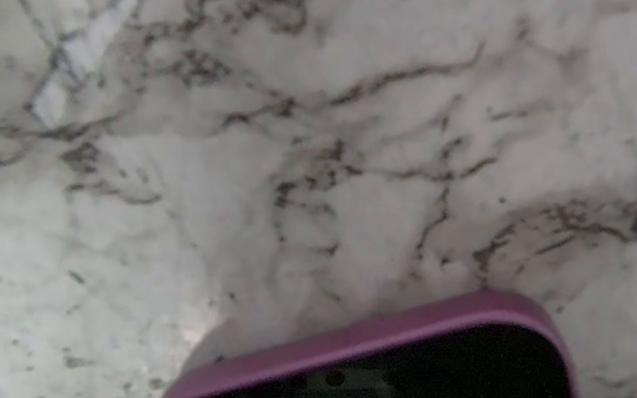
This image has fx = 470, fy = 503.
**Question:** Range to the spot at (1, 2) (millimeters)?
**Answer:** approx. 73 mm

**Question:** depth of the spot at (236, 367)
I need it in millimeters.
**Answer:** approx. 82 mm

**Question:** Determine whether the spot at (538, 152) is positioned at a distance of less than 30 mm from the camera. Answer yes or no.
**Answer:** no

